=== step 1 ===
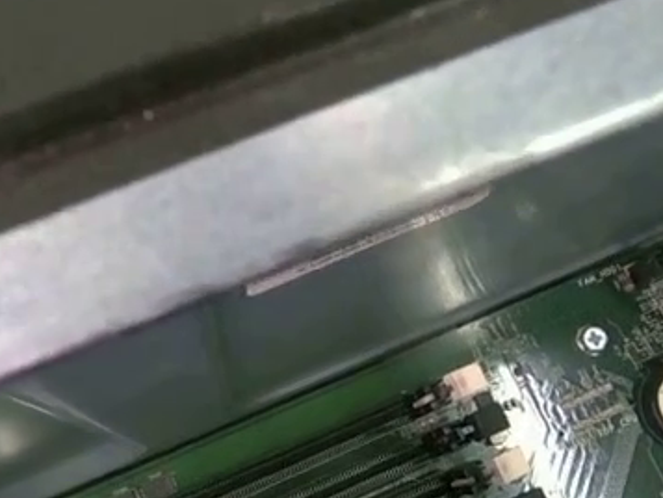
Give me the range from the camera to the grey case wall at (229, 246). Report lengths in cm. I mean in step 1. Roughly 3.5 centimetres
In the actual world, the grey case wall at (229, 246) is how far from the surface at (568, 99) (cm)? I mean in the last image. Roughly 1.9 centimetres
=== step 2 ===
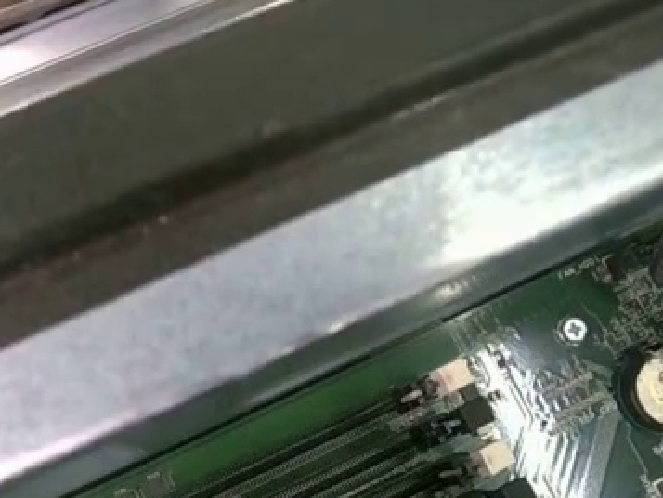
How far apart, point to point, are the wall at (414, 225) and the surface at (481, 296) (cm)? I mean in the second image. Roughly 15.7 centimetres
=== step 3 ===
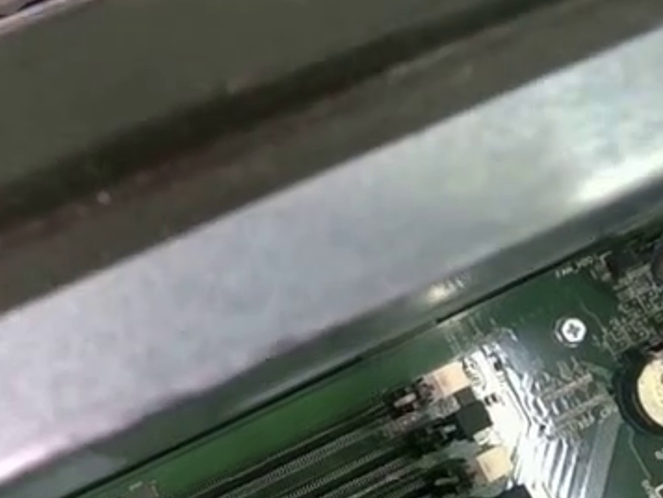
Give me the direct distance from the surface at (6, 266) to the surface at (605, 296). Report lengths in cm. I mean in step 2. Roughly 19.2 centimetres
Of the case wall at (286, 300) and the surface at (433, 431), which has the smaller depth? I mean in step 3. The case wall at (286, 300)
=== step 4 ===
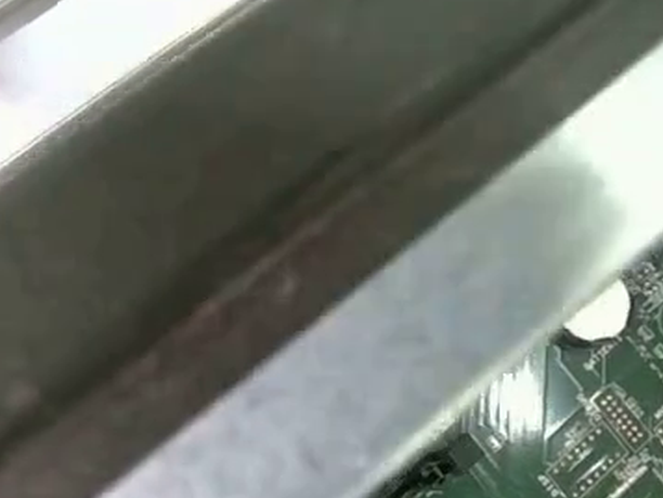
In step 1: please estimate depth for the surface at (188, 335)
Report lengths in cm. Roughly 9.2 centimetres
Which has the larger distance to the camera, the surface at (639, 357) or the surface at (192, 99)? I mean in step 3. The surface at (639, 357)
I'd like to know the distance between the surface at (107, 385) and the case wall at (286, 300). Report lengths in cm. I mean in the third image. Roughly 0.9 centimetres
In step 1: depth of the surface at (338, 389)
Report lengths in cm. Roughly 18.2 centimetres
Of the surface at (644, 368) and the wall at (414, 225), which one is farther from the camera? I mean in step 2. The surface at (644, 368)
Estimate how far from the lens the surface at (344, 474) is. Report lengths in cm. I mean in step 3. Roughly 17.4 centimetres
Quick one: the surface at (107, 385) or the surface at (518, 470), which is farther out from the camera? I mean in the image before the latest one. The surface at (518, 470)
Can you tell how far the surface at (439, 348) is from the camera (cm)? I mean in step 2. Roughly 19.5 centimetres
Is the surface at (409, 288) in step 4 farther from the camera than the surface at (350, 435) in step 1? No
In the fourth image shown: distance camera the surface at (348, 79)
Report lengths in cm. Roughly 3.2 centimetres
